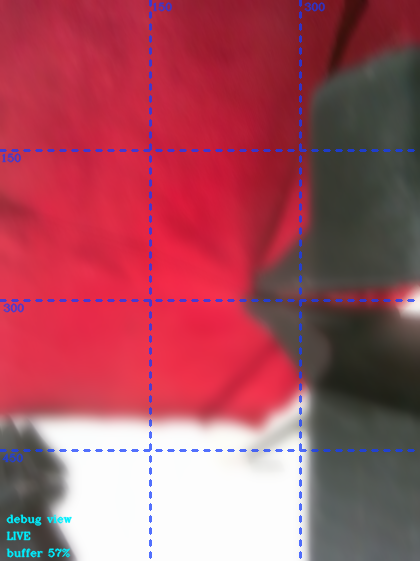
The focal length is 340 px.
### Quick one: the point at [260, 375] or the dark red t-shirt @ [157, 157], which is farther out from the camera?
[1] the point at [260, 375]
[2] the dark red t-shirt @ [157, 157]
[1]

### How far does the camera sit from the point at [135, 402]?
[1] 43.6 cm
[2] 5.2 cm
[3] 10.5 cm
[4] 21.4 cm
[1]

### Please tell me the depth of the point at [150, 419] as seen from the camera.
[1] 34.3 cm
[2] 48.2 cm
[2]

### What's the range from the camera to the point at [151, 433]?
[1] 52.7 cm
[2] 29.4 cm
[1]

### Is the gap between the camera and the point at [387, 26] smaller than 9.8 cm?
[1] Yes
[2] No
[2]

